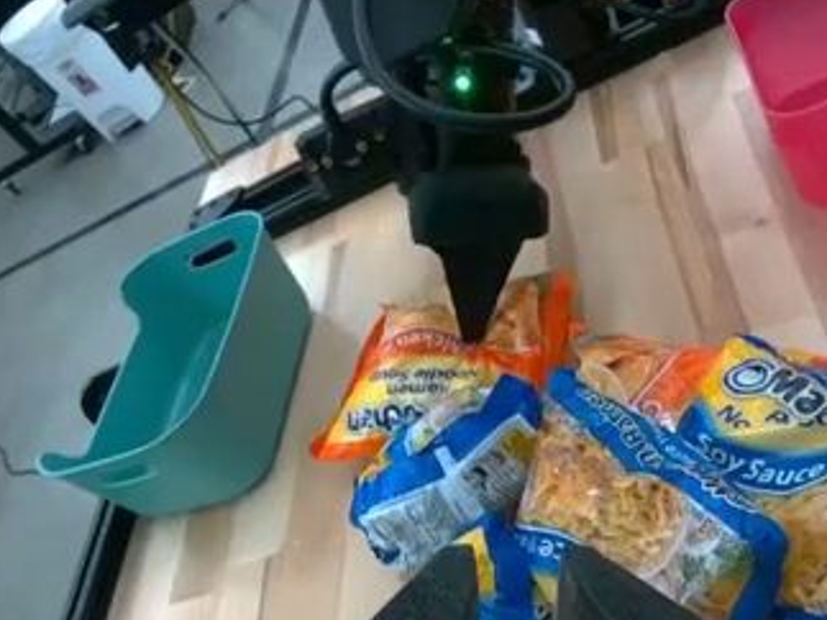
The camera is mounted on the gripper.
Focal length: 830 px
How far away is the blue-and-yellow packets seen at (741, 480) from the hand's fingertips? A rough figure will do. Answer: Approximately 0.20m
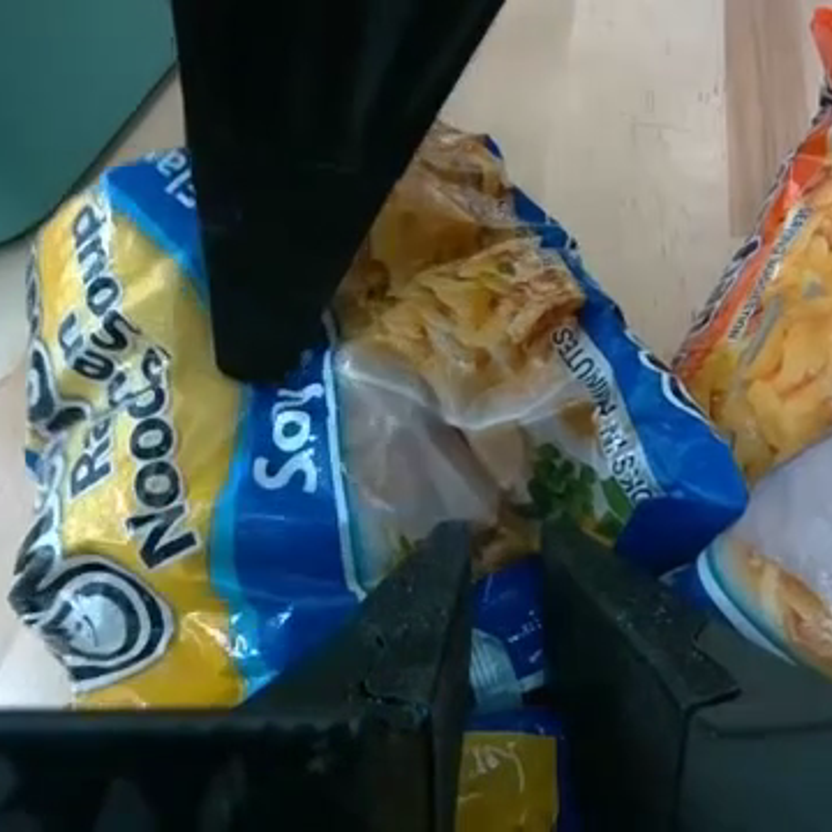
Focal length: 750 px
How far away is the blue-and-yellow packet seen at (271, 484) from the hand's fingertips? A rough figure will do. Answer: Approximately 0.04m
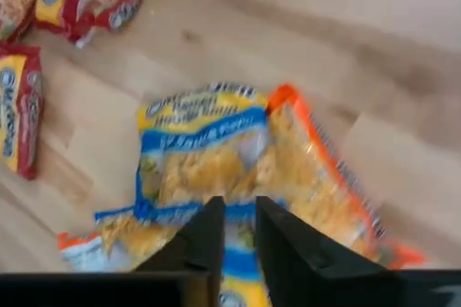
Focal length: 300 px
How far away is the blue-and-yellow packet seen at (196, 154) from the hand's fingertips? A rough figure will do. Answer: Approximately 0.10m
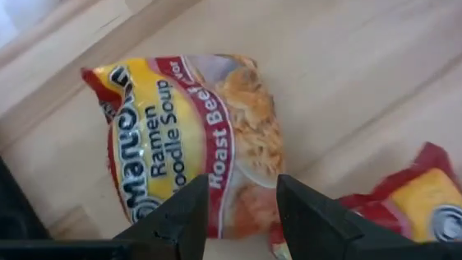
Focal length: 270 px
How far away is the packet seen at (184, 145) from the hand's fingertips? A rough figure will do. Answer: Approximately 0.05m
